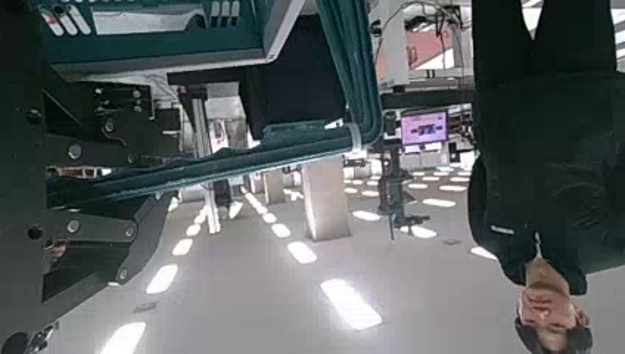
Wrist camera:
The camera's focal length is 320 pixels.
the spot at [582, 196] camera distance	38.5 inches
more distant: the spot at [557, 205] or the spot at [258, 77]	The spot at [258, 77]
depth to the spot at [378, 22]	79.4 inches
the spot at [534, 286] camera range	42.6 inches
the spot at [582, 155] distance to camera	37.7 inches
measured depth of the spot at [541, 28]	41.0 inches
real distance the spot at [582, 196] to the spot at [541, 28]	22.0 inches
